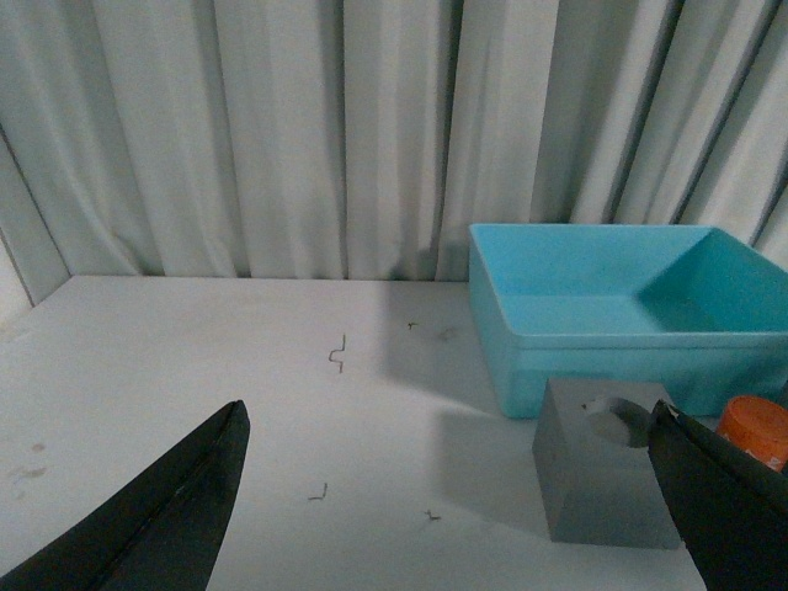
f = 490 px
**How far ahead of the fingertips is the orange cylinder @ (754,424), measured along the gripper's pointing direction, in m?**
About 0.180 meters.

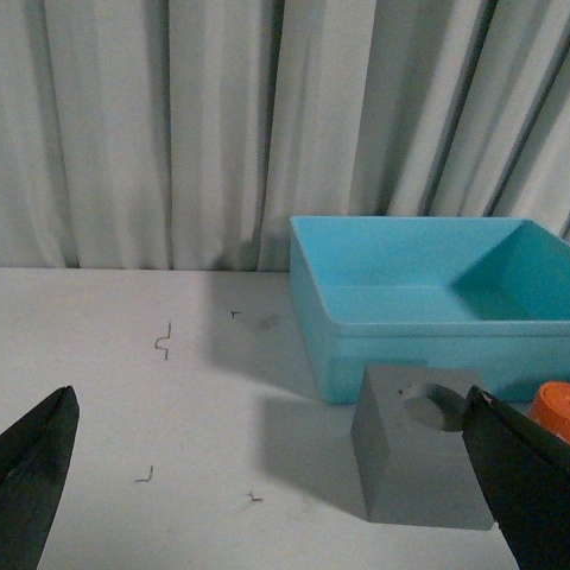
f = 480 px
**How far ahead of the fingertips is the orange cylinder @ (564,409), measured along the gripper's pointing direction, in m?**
About 0.181 meters.

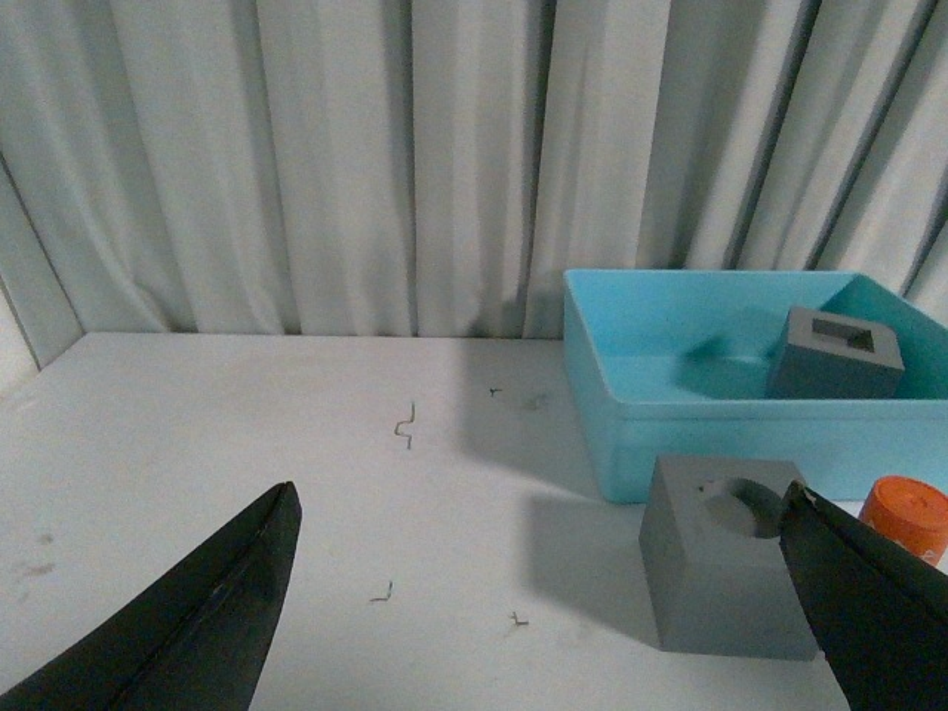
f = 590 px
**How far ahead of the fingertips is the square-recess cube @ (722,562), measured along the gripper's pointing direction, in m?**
About 0.140 meters.

